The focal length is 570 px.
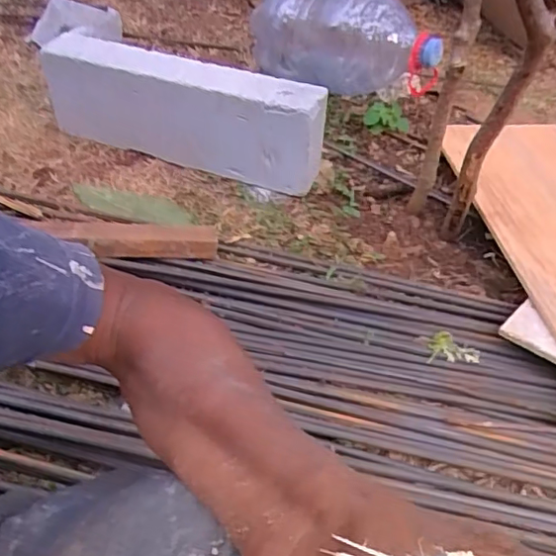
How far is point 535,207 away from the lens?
1.047m

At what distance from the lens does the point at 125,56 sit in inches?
42.70

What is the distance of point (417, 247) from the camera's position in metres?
1.089

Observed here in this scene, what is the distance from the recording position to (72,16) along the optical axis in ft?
4.403

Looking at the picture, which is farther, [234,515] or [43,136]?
[43,136]

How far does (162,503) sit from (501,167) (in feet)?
3.473

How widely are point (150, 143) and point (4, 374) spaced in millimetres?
535

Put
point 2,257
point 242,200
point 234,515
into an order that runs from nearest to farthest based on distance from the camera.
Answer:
point 234,515
point 2,257
point 242,200

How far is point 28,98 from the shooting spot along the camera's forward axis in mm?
1311

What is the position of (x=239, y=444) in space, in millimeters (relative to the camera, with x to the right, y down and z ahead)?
(-16, 71, 243)

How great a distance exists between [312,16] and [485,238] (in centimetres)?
59.9

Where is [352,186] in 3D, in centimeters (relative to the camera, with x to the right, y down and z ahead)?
(15.2, -18.7, 116.8)

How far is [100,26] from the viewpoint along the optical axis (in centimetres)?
136.7

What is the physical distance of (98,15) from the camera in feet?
4.584

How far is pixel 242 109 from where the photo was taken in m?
1.025

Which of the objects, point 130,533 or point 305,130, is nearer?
point 130,533

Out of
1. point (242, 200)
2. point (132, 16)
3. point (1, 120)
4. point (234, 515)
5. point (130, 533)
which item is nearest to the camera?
point (234, 515)

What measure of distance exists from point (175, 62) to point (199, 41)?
459 mm

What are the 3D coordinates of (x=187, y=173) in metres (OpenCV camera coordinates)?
(-0.184, -0.212, 1.161)

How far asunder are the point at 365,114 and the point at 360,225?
31.0 cm

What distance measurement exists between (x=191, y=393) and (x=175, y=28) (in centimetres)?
144.6

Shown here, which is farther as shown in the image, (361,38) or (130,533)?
(361,38)

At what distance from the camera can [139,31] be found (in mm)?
1506
